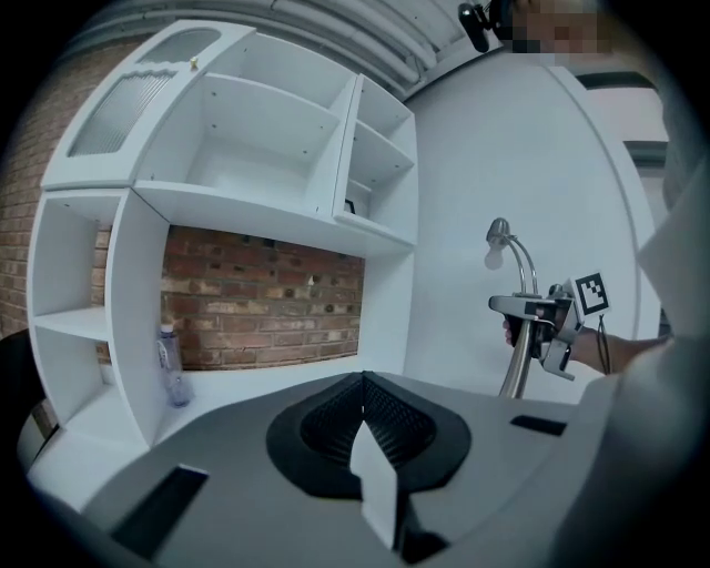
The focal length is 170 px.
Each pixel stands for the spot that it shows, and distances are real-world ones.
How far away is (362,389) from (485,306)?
2.322 feet

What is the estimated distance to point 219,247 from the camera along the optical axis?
446 mm

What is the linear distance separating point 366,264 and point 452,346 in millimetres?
536

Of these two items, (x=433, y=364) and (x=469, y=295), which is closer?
(x=469, y=295)

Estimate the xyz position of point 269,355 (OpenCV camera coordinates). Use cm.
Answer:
(-31.8, 25.8, 54.8)

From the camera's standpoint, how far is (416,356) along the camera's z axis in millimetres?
819

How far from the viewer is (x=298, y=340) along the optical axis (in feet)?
2.02

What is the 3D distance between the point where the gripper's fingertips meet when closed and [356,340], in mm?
695

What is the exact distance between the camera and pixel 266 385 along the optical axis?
0.46 meters

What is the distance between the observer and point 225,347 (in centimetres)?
46.2

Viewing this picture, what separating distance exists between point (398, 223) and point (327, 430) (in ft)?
1.93

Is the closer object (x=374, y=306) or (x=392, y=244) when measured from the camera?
(x=392, y=244)

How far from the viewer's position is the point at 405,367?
868mm

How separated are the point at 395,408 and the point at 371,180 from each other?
0.74 metres

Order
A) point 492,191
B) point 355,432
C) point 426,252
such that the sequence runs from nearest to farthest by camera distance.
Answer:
1. point 355,432
2. point 492,191
3. point 426,252

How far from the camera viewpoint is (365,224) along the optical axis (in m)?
0.38

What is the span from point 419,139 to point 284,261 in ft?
3.74

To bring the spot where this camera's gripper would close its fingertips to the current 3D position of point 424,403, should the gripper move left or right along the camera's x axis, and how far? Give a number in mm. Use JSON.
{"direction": "right", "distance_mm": 24}

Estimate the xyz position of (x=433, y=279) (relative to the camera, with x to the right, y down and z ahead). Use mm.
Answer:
(384, -32, 786)

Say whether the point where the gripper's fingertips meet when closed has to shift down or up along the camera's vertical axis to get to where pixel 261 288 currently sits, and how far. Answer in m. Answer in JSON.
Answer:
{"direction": "up", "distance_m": 0.041}

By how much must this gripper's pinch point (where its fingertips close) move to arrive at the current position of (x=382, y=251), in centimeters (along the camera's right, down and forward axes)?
(8.3, -17.1, 45.4)

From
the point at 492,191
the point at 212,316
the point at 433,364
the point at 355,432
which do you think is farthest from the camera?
the point at 433,364

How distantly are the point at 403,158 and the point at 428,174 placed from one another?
471 mm

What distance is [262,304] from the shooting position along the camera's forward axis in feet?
1.76

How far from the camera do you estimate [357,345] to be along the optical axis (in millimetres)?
777

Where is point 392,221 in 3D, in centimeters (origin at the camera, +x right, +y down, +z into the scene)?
(13.2, -23.4, 57.9)

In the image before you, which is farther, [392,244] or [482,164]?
[482,164]
